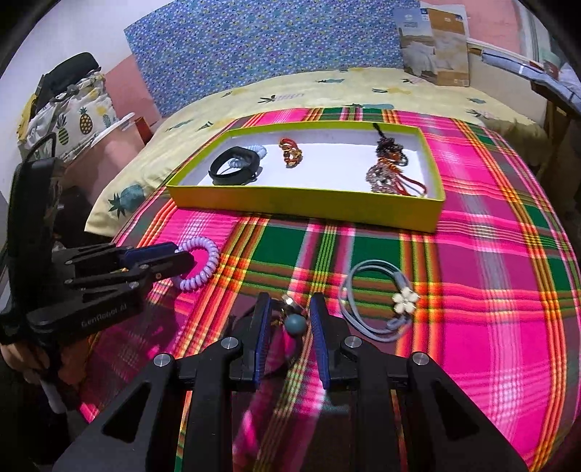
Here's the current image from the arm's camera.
Q1. Please estimate how far the point at (428, 221) lies from the point at (346, 78). Answer in metres.
A1. 1.201m

Q2. How far into the scene is the point at (204, 249), counting from the camera (metres)?
A2. 0.189m

Q3. is the camera less than 2m away from the point at (346, 78)
(Y/N)
A3. Y

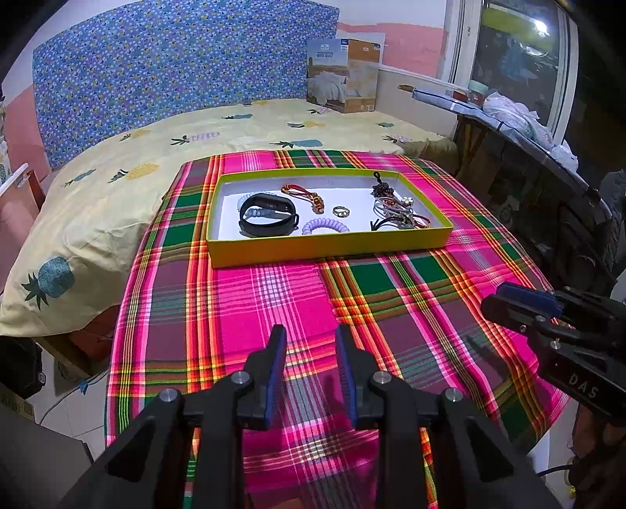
Q4. Please estimate how far the point at (152, 270) lies from the point at (348, 275). Answer in metres.
A4. 0.201m

Q5. How far into the scene is the point at (375, 266), counting from the camera (metres)?
A5. 0.244m

Q6. is the camera less than 0.079m away from the point at (392, 429)
(Y/N)
A6. Y

